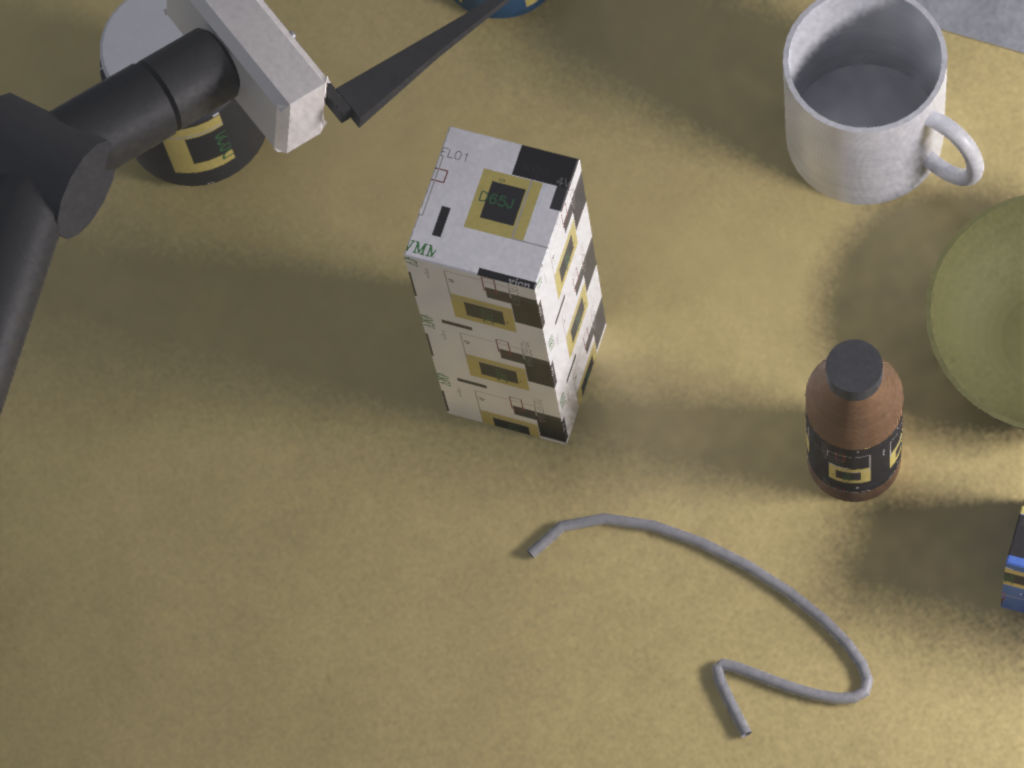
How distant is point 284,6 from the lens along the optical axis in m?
2.196

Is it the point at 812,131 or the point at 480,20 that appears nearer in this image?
the point at 480,20

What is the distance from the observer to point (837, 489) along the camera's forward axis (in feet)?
6.679

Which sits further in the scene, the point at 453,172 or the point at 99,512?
the point at 99,512

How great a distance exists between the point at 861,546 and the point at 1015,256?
0.191 meters

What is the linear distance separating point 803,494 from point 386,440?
23.8 centimetres

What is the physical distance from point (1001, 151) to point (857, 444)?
0.812ft

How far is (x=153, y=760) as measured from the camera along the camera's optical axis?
6.657 ft

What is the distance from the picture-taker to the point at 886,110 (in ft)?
6.995

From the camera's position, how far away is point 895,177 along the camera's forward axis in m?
2.088

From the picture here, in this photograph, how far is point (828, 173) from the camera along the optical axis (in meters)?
2.089

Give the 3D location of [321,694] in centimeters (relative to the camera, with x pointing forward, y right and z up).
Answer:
(203.5, -10.5, -17.2)

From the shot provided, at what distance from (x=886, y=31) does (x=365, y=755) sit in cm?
50.7

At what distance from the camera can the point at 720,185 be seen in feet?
6.981

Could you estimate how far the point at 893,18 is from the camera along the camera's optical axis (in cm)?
208.2

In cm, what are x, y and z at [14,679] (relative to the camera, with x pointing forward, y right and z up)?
(205.3, -27.8, -16.5)

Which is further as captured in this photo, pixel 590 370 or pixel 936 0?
pixel 936 0
